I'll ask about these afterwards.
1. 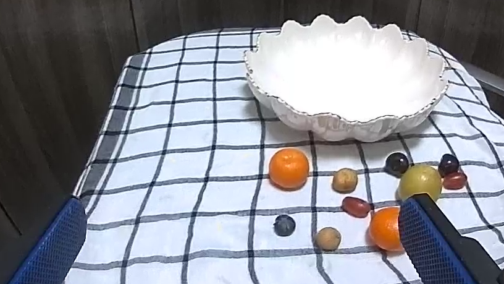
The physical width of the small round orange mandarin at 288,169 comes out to 4.4 centimeters.
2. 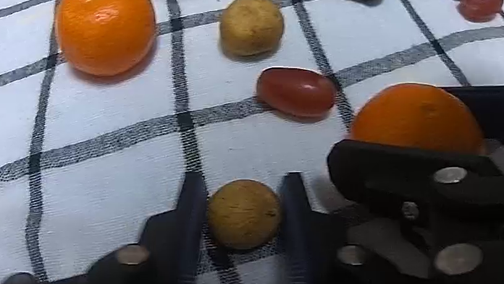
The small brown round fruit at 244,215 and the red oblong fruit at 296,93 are 5.2 centimeters apart.
